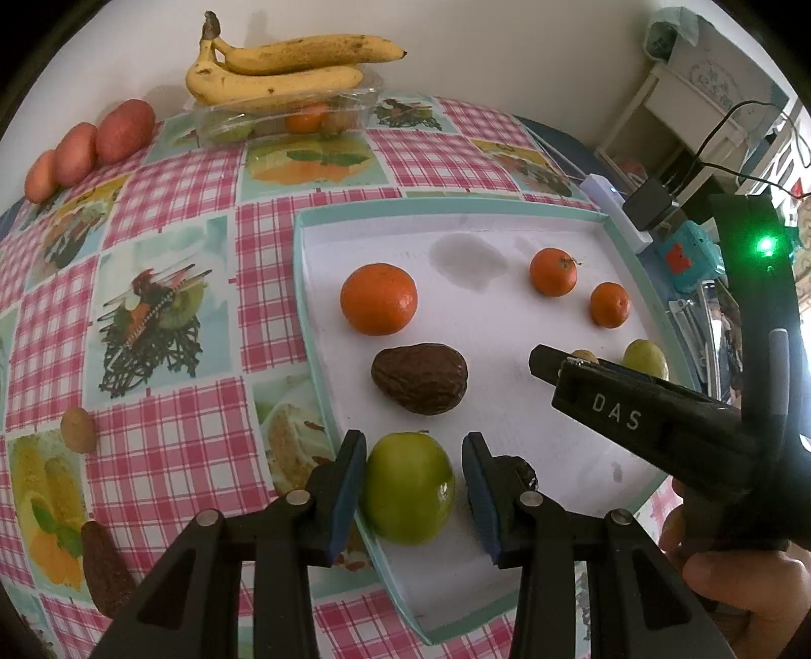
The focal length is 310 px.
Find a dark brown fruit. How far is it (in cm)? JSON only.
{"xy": [424, 376], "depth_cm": 13.8}
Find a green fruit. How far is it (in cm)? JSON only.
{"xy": [409, 486], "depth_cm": 10.8}
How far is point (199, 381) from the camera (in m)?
0.137
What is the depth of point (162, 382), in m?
0.130
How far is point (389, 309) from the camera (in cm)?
14.6
